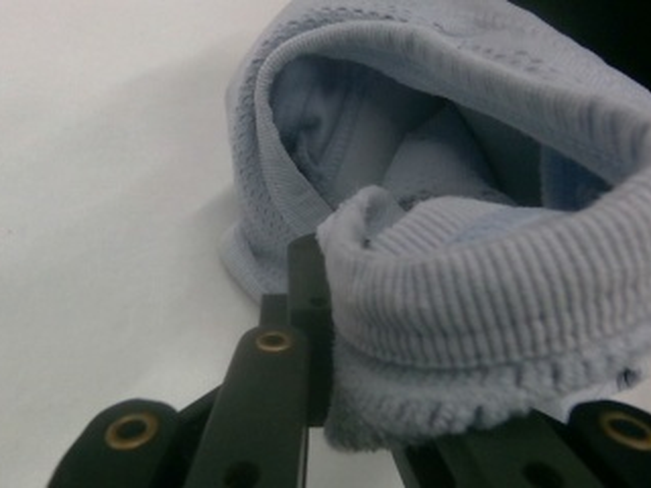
Query: what is distance of pixel column 206, row 104 to the camera
Result: 0.215 meters
Query: Distance of the garment seen at column 485, row 295 from the lens?
Result: 0.060 meters
Query: distance pixel column 619, row 98 and pixel column 180, row 76
Result: 0.196 meters
Query: From the camera, how far is pixel column 544, row 102?
Result: 0.084 meters
